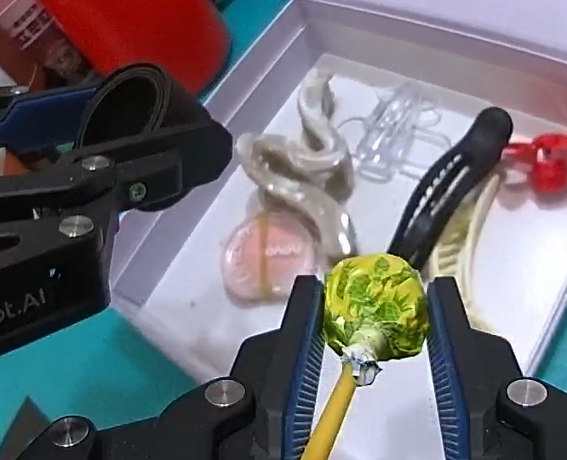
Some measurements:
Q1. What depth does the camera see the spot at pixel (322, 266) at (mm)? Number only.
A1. 288

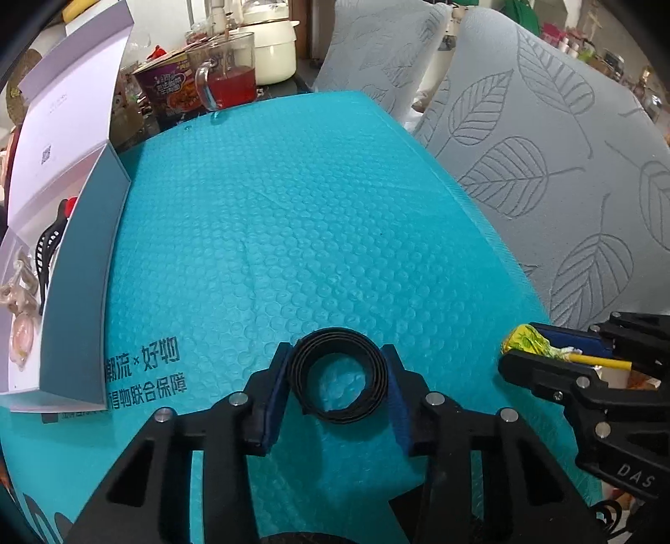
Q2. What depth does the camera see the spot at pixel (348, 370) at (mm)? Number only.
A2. 124

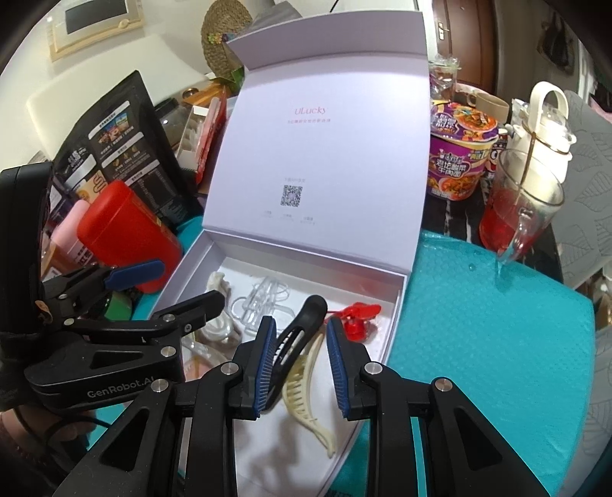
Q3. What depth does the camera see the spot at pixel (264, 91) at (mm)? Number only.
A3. 220

